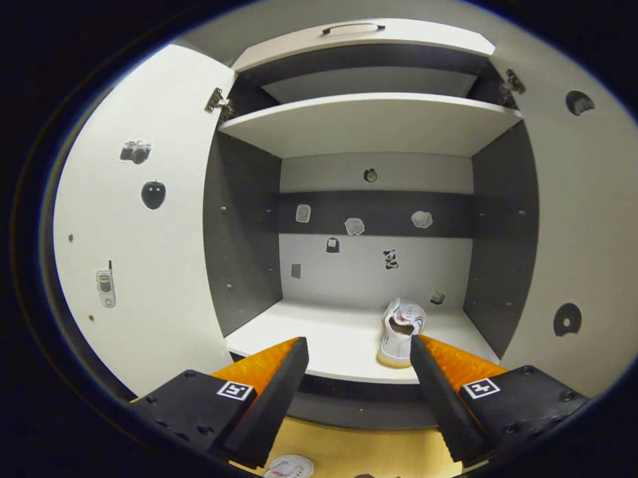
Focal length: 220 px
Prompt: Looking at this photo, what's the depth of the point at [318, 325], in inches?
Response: Around 16.7 in.

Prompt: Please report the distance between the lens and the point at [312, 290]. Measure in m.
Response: The depth is 0.565 m.

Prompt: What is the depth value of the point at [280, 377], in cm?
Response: 8.7 cm, roughly.

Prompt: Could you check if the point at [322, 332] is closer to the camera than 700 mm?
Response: yes

